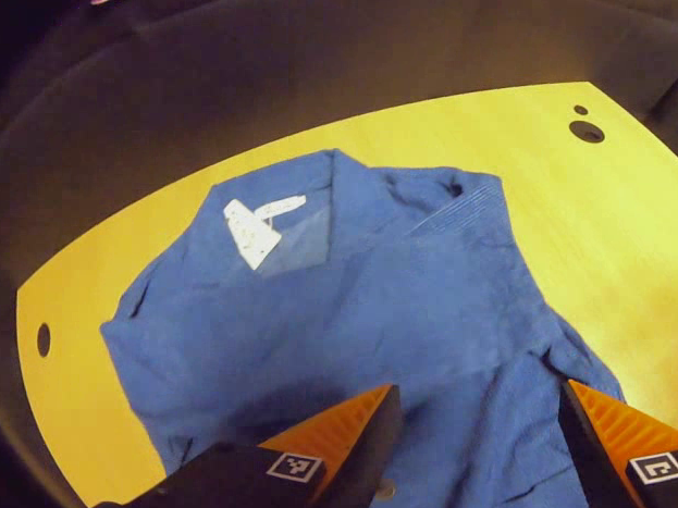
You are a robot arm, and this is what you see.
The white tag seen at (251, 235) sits 37 cm from the camera.
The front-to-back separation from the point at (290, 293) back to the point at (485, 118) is 8 cm.
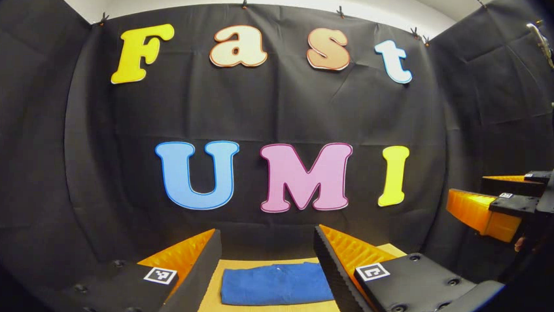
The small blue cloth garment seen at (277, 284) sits 64 cm from the camera.
